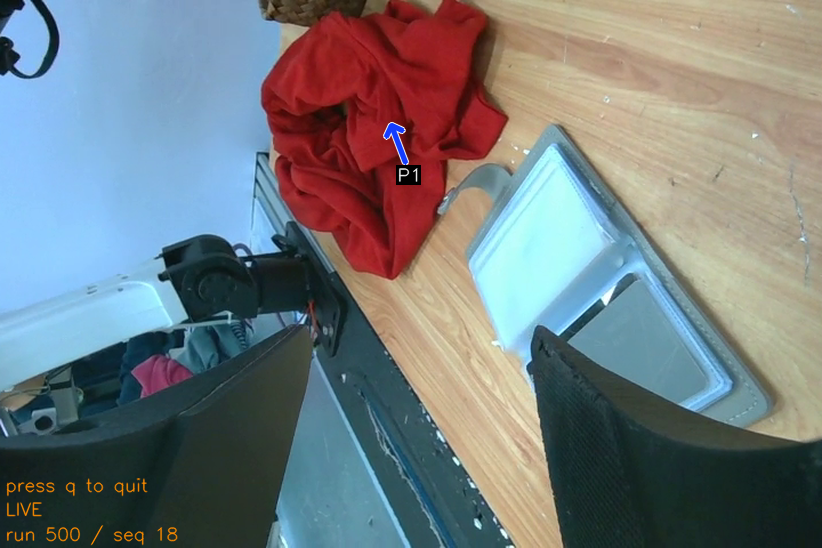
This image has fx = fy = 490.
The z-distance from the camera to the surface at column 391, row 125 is 33.9 centimeters.
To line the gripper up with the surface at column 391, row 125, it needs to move 2.5 centimeters left.
